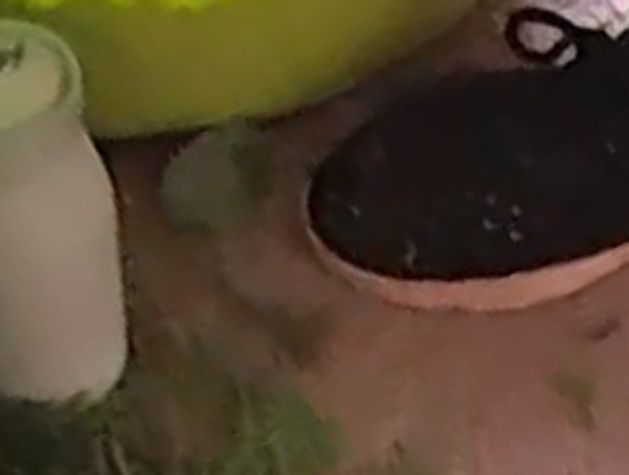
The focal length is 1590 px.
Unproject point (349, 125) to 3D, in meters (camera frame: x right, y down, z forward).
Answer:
(0.012, -0.040, 0.572)

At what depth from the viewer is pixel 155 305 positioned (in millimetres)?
549

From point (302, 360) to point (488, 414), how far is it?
6.5 cm

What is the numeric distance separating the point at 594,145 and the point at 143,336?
165 mm

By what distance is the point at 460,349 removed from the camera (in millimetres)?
547

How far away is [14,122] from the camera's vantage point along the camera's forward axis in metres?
0.425

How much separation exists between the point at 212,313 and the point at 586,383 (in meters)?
0.132

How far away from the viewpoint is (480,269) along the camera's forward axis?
1.786 ft

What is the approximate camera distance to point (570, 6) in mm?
655

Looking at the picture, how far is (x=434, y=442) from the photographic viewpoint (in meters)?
0.527

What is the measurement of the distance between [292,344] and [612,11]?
0.695 feet

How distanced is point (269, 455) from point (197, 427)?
0.026m

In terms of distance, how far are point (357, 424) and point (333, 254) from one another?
6.2 cm

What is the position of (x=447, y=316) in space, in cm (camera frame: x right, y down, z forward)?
(4.6, 2.7, 54.8)

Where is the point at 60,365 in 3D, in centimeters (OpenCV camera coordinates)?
(-7.7, 3.9, 49.7)

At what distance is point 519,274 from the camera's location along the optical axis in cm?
54.6

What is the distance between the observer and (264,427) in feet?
1.710

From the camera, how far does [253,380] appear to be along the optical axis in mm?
541
